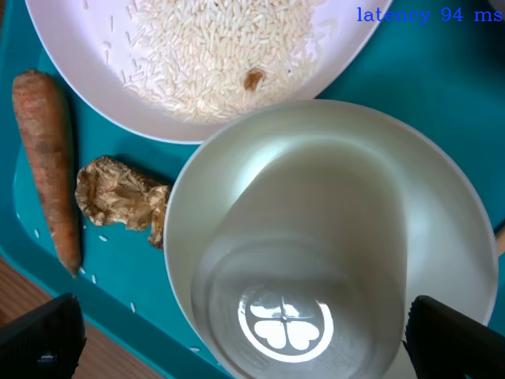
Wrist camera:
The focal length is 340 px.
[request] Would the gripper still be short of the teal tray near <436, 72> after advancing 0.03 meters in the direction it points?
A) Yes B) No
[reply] A)
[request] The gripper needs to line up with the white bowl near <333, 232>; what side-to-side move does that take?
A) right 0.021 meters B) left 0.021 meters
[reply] A)
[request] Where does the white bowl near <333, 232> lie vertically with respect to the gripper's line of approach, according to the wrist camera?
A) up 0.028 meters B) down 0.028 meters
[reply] A)
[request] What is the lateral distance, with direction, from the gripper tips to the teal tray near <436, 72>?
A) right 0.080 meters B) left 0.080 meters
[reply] A)
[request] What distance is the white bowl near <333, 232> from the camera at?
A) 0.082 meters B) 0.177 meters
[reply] A)
